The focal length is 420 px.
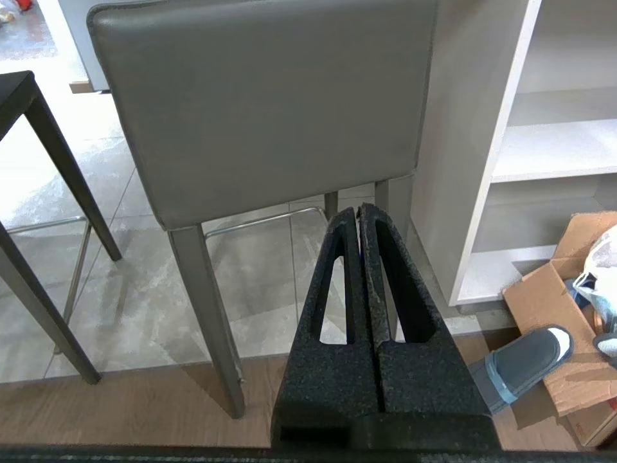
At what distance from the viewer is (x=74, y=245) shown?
1.32 metres

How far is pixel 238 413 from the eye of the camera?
0.86 metres

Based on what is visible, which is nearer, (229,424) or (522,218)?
(229,424)

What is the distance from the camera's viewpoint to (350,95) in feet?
1.63

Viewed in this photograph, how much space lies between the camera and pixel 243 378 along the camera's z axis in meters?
0.94

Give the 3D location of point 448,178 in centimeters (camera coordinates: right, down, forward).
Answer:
(29.8, -11.3, 86.7)

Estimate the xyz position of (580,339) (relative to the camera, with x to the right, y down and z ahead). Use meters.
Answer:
(0.495, 0.197, 0.728)

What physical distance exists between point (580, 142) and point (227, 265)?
919 mm

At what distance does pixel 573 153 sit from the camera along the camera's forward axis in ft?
2.46

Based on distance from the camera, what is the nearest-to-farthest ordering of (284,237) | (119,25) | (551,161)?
(119,25), (551,161), (284,237)

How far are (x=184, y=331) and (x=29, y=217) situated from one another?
81.0 centimetres

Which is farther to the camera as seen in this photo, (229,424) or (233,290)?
(233,290)

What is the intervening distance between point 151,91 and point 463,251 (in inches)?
25.24

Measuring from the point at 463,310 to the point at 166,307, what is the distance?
2.537 ft

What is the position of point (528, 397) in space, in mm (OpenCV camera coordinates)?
(473, 356, 863)

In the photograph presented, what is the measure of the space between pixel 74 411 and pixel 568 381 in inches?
39.26

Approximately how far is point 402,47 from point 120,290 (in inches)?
39.71

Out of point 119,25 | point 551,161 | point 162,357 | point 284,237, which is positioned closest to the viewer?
point 119,25

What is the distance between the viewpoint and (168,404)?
911 mm

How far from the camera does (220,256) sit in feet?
4.10

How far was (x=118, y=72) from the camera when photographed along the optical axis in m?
0.41

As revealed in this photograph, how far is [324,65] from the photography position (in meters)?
0.47

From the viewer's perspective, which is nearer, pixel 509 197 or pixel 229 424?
pixel 229 424
